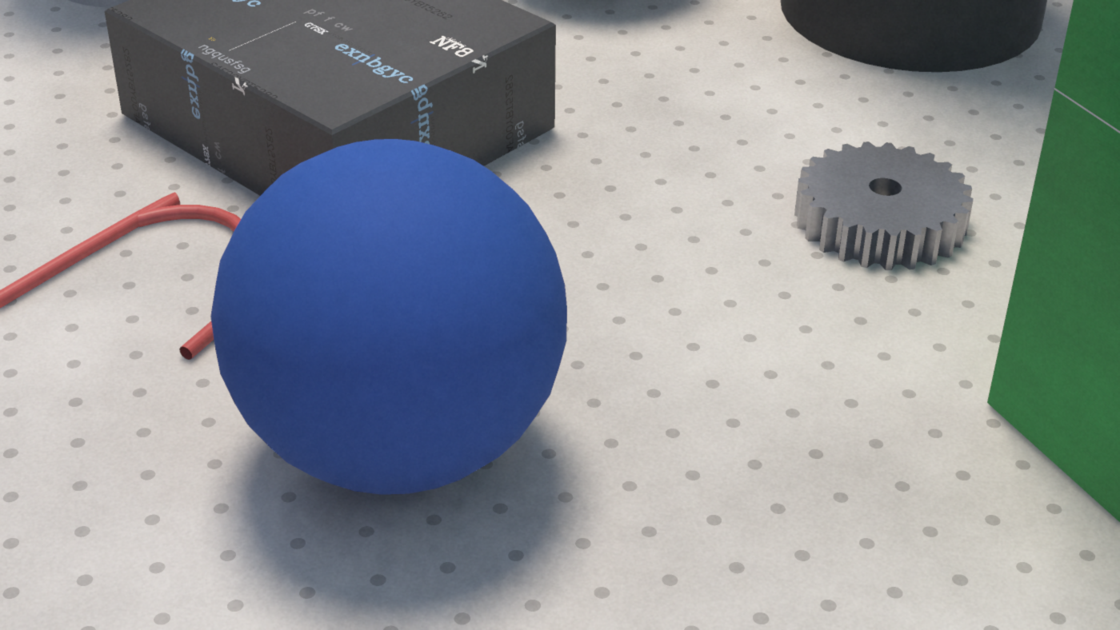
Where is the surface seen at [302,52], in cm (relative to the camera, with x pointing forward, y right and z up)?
(40.6, -6.2, 6.3)

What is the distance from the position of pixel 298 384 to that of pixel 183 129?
152 mm

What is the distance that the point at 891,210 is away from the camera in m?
0.39

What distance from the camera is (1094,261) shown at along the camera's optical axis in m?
0.31

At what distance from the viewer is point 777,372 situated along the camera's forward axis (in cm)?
36.0

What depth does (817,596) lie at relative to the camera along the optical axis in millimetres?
308

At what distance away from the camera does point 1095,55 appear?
11.60 inches

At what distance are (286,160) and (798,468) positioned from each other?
5.63 inches

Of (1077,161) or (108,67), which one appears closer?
(1077,161)

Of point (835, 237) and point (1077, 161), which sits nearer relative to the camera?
point (1077, 161)

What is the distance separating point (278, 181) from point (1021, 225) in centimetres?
18.9

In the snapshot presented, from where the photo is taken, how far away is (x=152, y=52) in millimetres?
416

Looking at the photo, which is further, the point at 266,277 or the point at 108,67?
the point at 108,67

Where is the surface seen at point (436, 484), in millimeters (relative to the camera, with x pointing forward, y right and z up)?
(310, -23, -31)

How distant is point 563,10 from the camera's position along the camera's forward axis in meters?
0.49

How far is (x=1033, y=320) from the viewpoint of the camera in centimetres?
33.0

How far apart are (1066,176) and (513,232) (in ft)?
0.34
